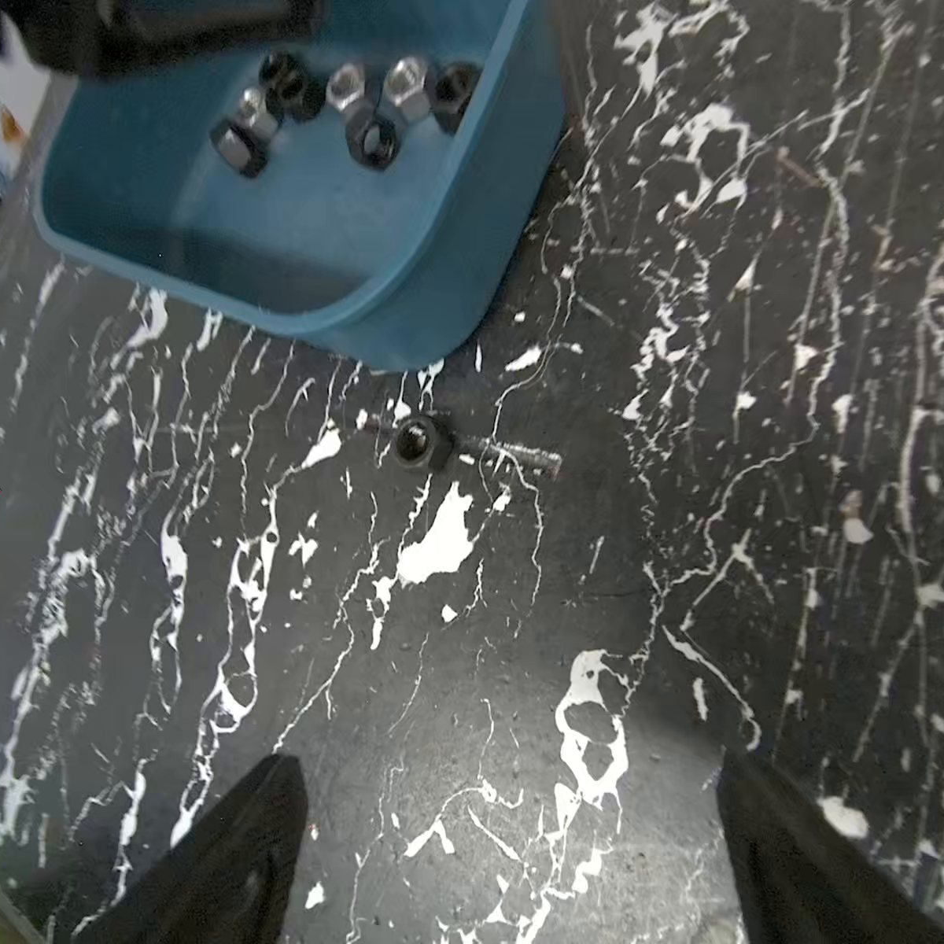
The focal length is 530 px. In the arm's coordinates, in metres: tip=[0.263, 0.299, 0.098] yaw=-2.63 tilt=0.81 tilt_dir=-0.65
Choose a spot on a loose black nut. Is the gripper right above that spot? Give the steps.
Loose black nut: pixel (418, 442)
Spot straight below the gripper: (615, 717)
Gap right in the picture: about -0.076 m
Gap up in the picture: about 0.094 m
Picture right, in the arm's axes = (cos(yaw), sin(yaw)) = (cos(-2.63), sin(-2.63)) = (-0.872, -0.490)
Picture up, in the arm's axes = (-sin(yaw), cos(yaw)) = (0.490, -0.872)
Move = gap right * picture right + gap up * picture up = -0.076 * (-0.872, -0.490) + 0.094 * (0.490, -0.872) = (0.112, -0.045) m
Goal = tip + move = (0.263, 0.299) + (0.112, -0.045) = (0.375, 0.254) m
Distance to move = sqrt(0.112^2 + (-0.045)^2) = 0.121 m
Lined up (within 0.02 m)? 0.121 >= 0.02, so no
